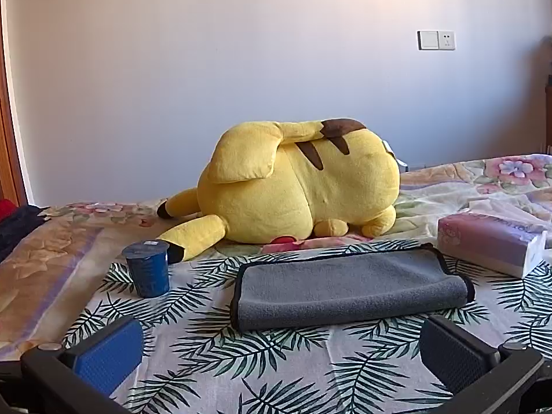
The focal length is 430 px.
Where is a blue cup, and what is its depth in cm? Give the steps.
Location: (149, 269)
Edges: (144, 242), (149, 298)
Apparent size = √((149 − 144)² + (298 − 242)²) = 56 px
Real size ≈ 7.8 cm
Depth = focal length × real size / apparent size = 430 × 7.8 / 56 = 59.9 cm
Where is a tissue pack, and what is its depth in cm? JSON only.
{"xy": [492, 242], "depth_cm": 55.7}
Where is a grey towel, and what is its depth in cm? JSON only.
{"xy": [347, 291], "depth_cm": 53.3}
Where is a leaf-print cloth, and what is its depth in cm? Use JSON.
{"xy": [281, 375], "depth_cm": 39.9}
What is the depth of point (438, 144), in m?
1.80
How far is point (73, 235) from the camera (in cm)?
80.3
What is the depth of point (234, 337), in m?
0.47
